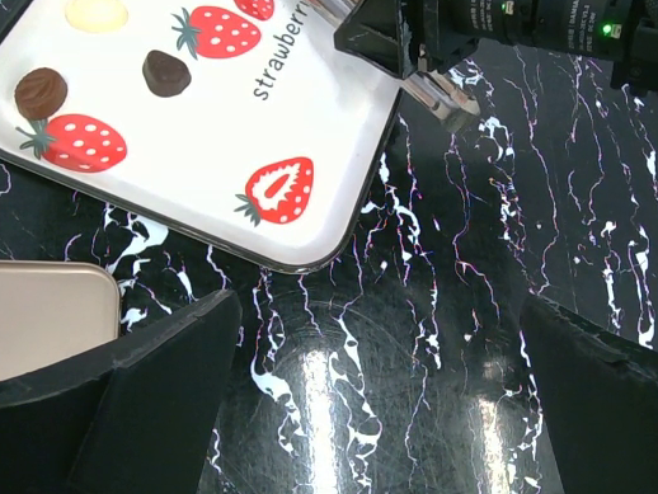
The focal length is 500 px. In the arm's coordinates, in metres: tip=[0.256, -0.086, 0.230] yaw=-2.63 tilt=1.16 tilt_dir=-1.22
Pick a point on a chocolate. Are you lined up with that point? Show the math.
Chocolate: at (42, 90)
Where the gripper would land if lowered vertically: (279, 347)
Error right in the image ~ -0.169 m
Error up in the image ~ 0.163 m
Image right, in the arm's axes = (cos(yaw), sin(yaw)) = (cos(-2.63), sin(-2.63)) = (-0.872, -0.490)
Image up, in the arm's axes = (-sin(yaw), cos(yaw)) = (0.490, -0.872)
Move = error right * image right + error up * image up = -0.169 * (-0.872, -0.490) + 0.163 * (0.490, -0.872) = (0.227, -0.059) m
Target = tip + move = (0.256, -0.086) + (0.227, -0.059) = (0.483, -0.145) m
Length of the move = sqrt(0.227**2 + (-0.059)**2) = 0.235 m
Lined up (within 0.02 m)? 0.235 >= 0.02, so no
